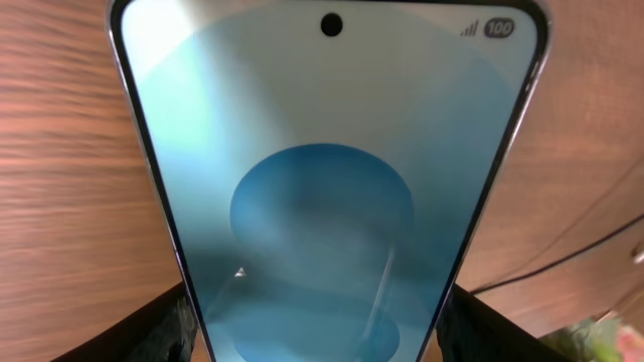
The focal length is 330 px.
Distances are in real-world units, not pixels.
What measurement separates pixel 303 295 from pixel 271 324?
0.048 feet

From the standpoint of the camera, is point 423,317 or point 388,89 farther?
point 423,317

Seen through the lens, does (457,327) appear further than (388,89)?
Yes

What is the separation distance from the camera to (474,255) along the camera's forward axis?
9.36 inches

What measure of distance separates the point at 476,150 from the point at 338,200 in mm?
28

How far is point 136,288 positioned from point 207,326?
0.061m

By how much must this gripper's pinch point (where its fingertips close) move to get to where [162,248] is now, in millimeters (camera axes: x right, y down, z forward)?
(-59, -9, 26)

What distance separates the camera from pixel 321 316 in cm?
8.6

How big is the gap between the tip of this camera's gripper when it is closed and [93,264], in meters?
0.083

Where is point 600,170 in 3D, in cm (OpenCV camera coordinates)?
(19.7, -0.8, 22.8)

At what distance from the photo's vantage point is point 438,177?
64mm

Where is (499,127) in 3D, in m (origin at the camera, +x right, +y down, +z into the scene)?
(0.032, -0.010, 0.059)

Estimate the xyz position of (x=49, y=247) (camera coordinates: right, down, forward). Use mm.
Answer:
(-88, 21, 104)

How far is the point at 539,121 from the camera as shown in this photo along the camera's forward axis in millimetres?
163

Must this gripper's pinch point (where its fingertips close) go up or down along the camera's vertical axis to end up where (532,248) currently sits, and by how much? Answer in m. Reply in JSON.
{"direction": "down", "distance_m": 0.024}

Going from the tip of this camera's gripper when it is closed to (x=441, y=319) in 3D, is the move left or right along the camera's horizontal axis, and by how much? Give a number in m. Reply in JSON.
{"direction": "right", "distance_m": 0.035}

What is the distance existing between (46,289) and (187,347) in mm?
67

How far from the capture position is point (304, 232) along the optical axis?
2.83 inches

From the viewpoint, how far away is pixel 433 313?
0.278 ft

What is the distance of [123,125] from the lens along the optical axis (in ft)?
0.292

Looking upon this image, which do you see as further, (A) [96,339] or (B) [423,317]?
(B) [423,317]

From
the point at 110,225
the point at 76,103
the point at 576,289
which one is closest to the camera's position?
the point at 76,103

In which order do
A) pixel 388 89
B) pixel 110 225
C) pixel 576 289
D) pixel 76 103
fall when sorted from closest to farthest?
pixel 388 89
pixel 76 103
pixel 110 225
pixel 576 289

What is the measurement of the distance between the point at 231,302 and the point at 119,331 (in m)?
0.026

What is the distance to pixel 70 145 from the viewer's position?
0.285ft

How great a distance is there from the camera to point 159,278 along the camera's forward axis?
131 mm
